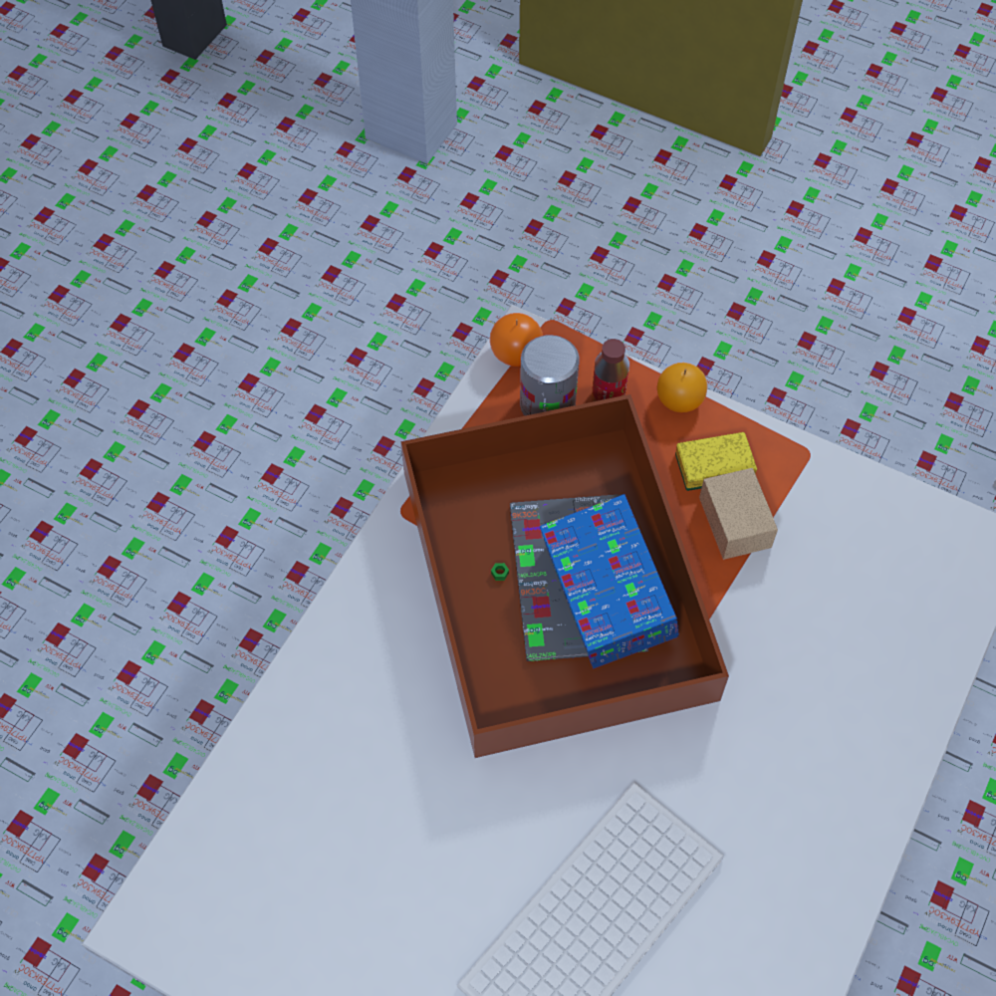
Prompt: Which is more close to camera, point (388, 462) or the box @ (610, 581)?
Response: the box @ (610, 581)

Prompt: Range to the keyboard @ (599, 906)?
Response: 1.60 metres

Prompt: Which has more distance from the camera: the can @ (548, 374) or point (29, 107)?
Response: point (29, 107)

Prompt: I wonder if point (734, 514) is further away from the camera than point (456, 272). Return a boolean.
Response: false

